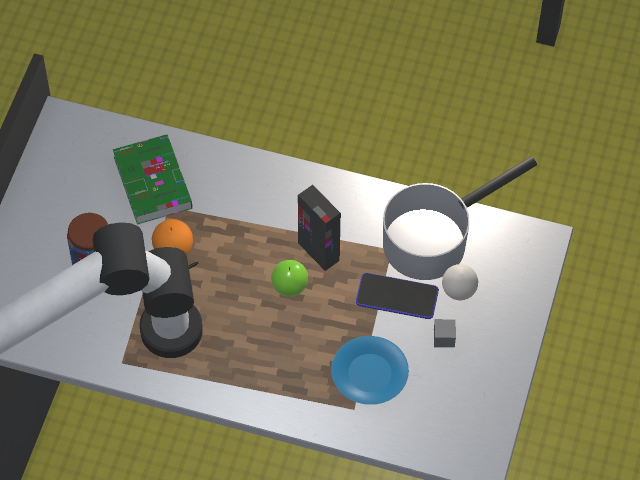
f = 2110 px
distance camera the plate at 370,370
I need it in metres.
=> 4.07
distance camera the phone at 397,295
I need it in metres.
=> 4.15
distance camera the ball at 460,282
I need it in metres.
=> 4.10
distance camera the pot at 433,225
I need it in metres.
=> 4.24
distance camera the spot at 541,86
I need it in metres.
=> 5.56
distance camera the spot at 462,189
I need it in metres.
=> 5.40
What's the depth to the spot at 42,231? I need it in metres.
=> 4.23
